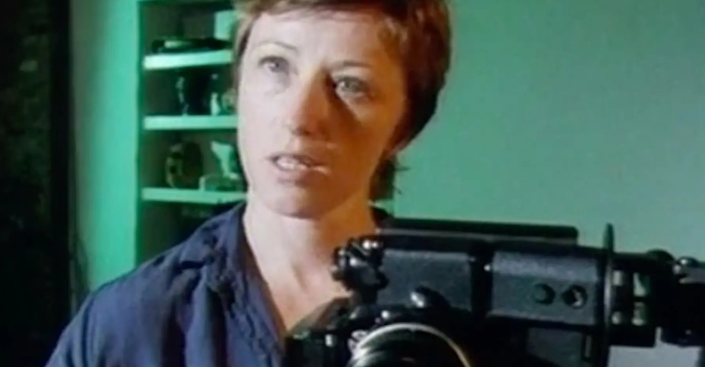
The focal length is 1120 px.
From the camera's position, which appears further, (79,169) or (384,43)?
(79,169)

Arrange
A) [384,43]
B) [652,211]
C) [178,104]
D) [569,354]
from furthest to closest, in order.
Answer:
1. [178,104]
2. [652,211]
3. [384,43]
4. [569,354]

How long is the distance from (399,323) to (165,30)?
7.28ft

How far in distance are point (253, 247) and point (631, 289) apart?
290mm

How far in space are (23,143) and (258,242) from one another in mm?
2251

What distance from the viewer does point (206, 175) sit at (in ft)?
8.54

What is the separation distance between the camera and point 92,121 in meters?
2.79

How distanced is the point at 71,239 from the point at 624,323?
250cm

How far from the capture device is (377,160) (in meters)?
0.76

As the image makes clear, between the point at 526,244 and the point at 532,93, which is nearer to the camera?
the point at 526,244

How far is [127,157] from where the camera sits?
268 centimetres

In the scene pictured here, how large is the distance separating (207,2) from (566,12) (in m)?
1.05

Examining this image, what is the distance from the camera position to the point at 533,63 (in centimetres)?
184

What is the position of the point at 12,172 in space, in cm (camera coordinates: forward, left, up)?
(287, 88, 3)

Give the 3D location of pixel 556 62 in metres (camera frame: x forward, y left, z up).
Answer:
(1.81, -0.33, 0.19)

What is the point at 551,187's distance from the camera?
182cm

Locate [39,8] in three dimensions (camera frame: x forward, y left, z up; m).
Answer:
(2.82, 0.79, 0.44)

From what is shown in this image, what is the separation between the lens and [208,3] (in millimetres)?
2601

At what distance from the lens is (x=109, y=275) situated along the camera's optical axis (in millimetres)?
2767

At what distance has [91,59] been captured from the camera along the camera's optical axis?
109 inches

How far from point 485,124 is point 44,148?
1.37 m

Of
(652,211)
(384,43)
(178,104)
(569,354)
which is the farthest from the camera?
(178,104)

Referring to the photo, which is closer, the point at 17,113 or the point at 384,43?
the point at 384,43
